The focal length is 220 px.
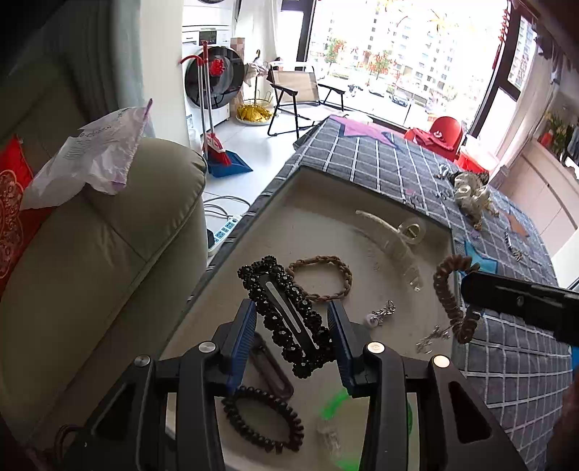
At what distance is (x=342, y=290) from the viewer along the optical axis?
19.4 centimetres

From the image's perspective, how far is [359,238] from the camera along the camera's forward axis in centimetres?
24.0

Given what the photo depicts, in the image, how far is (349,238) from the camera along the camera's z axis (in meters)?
0.238

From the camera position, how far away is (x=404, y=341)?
6.78 inches

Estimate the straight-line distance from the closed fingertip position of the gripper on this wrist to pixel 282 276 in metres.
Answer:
0.019

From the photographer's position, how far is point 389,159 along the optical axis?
391mm

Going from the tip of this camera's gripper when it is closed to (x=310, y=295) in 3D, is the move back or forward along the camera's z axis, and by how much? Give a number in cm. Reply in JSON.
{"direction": "forward", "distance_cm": 5.6}

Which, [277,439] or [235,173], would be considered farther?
[235,173]

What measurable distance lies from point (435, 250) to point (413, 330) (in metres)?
0.119

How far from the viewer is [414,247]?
24.2 centimetres

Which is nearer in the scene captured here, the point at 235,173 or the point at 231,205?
the point at 231,205

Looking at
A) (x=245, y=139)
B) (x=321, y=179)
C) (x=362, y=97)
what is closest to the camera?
(x=321, y=179)

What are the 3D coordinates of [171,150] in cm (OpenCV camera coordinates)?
(-25.8, -21.0, 39.8)

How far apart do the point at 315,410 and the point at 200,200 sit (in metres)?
0.440

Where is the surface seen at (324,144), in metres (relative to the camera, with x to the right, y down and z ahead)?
(0.062, -0.195, 0.385)

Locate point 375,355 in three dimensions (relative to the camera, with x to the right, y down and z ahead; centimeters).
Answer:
(3.1, 4.0, 7.3)

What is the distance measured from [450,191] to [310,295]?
15.04 inches

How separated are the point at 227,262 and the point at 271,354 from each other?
0.266ft

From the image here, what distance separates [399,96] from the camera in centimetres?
152.4

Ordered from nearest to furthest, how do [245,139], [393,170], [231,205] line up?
[393,170], [231,205], [245,139]

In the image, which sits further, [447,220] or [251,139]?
[251,139]

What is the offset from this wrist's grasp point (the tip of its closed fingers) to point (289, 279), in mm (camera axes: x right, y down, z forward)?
(-1, -15, 4)

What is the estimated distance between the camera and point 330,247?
22.7cm

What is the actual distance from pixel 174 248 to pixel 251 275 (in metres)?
0.349

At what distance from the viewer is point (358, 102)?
1712mm

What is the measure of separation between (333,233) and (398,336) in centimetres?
12.6

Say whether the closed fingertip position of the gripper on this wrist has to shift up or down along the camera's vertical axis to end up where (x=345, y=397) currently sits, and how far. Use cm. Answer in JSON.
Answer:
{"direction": "down", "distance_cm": 7.8}
